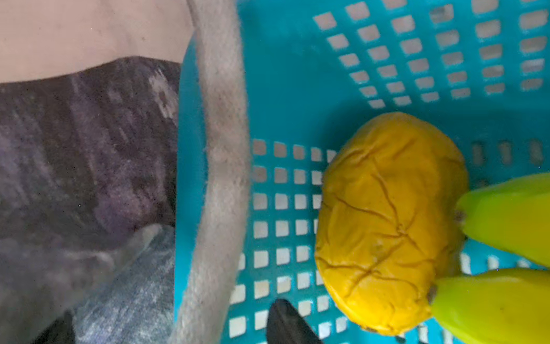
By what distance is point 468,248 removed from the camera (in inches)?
7.54

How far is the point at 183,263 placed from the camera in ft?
0.423

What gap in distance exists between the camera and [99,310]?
13.1 cm

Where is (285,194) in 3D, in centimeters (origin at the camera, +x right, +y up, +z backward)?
(0.2, -0.8, -16.1)

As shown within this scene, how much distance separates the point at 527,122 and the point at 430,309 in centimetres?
8.9

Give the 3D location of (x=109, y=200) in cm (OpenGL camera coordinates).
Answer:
(-6.2, -1.1, -12.6)

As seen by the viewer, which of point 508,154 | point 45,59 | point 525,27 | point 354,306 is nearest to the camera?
point 45,59

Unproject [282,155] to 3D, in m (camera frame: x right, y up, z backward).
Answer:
(0.001, 0.007, -0.160)

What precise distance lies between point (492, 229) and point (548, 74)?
0.202ft

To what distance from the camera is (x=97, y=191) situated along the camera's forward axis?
123mm

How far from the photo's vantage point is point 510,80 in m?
0.166

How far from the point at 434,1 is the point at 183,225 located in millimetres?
106

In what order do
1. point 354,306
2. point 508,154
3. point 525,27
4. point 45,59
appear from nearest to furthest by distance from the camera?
point 45,59
point 525,27
point 354,306
point 508,154

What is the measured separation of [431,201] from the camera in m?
0.153

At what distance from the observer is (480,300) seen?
139 mm

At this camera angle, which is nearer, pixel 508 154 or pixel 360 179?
pixel 360 179

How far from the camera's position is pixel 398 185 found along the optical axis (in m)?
0.152

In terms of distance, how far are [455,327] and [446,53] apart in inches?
3.41

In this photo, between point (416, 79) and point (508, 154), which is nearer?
point (416, 79)

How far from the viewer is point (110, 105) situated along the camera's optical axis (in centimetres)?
13.2

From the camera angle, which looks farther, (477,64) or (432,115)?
(432,115)

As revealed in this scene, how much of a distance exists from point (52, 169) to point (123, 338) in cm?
6.7

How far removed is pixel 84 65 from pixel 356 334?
16.9 centimetres
